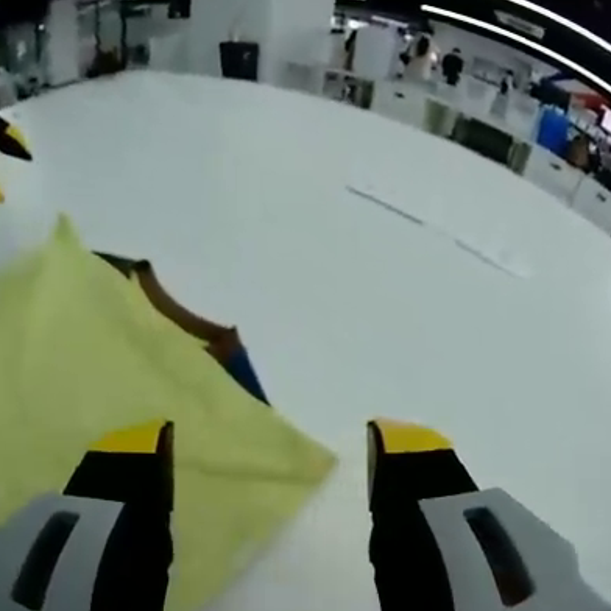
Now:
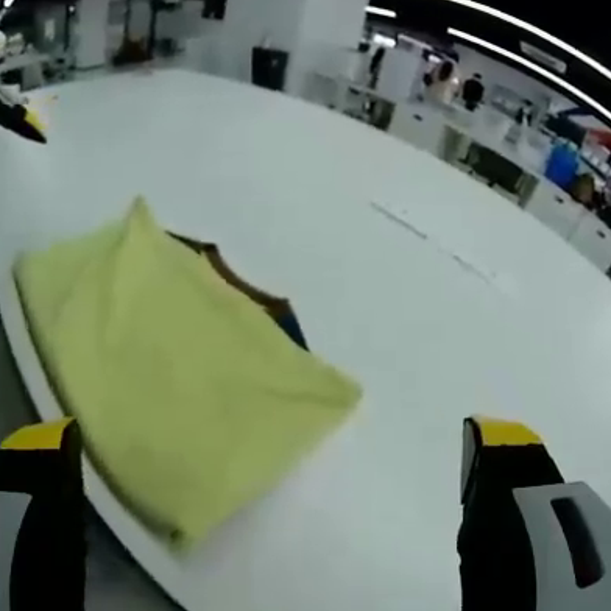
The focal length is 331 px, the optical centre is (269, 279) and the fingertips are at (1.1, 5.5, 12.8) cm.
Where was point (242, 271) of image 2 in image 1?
[180, 295]
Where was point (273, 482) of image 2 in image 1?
[213, 591]
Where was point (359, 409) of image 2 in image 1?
[334, 480]
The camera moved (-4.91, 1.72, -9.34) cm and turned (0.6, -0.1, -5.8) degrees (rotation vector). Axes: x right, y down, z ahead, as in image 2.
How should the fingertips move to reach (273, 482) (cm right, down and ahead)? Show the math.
In image 1: (213, 591)
Lens distortion: too large to triangulate
Estimated depth ≈ 20.9 cm
Right of the camera ≈ 0.3 cm
Down from the camera ≈ 14.8 cm
Offset = (right, down, depth) - fingertips = (0.3, 14.8, 20.9) - (1.1, 5.5, 12.8) = (-0.8, 9.3, 8.1) cm
Between the fingers? no
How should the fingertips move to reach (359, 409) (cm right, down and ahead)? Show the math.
In image 1: (334, 480)
Lens distortion: too large to triangulate
Estimated depth ≈ 26.6 cm
Right of the camera ≈ 7.8 cm
Down from the camera ≈ 11.4 cm
Offset = (right, down, depth) - fingertips = (7.8, 11.4, 26.6) - (1.1, 5.5, 12.8) = (6.7, 5.9, 13.8) cm
Between the fingers? no
